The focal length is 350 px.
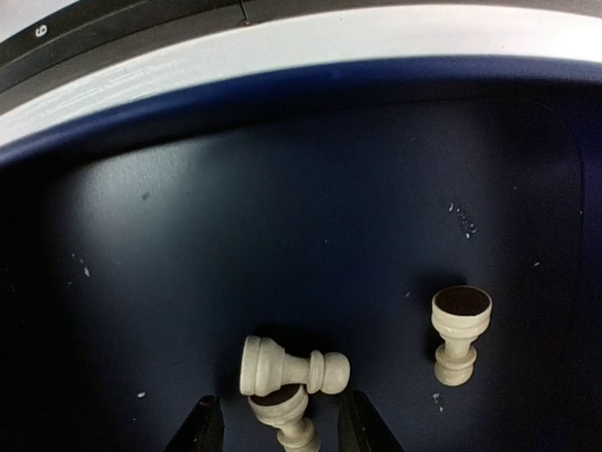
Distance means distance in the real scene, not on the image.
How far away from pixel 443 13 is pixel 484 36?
0.013m

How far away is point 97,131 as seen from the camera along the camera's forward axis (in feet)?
0.256

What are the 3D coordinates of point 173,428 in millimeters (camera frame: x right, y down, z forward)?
(-42, 68, 100)

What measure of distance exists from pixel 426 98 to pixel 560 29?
0.179ft

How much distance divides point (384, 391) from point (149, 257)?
0.078 metres

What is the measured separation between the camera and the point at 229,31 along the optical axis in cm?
7.4

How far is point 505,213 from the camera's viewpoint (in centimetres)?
8.6

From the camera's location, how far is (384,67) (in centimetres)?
7.7

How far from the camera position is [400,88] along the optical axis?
7.8cm

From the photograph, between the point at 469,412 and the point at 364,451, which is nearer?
the point at 364,451

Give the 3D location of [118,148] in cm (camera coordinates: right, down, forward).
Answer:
(-4.6, -2.0, 8.0)

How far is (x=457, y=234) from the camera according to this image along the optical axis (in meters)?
0.087

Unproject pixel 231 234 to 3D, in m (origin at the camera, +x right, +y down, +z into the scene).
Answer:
(-0.017, 0.002, 0.086)

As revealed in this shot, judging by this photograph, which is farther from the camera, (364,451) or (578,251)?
(578,251)

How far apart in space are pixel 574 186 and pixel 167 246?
0.386 feet

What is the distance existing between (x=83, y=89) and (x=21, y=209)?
0.135ft

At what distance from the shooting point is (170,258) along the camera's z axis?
0.087 meters

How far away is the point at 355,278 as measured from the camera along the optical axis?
89 millimetres

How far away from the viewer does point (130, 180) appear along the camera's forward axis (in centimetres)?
8.2

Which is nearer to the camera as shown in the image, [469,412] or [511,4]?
[511,4]

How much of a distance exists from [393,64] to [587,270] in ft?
0.295
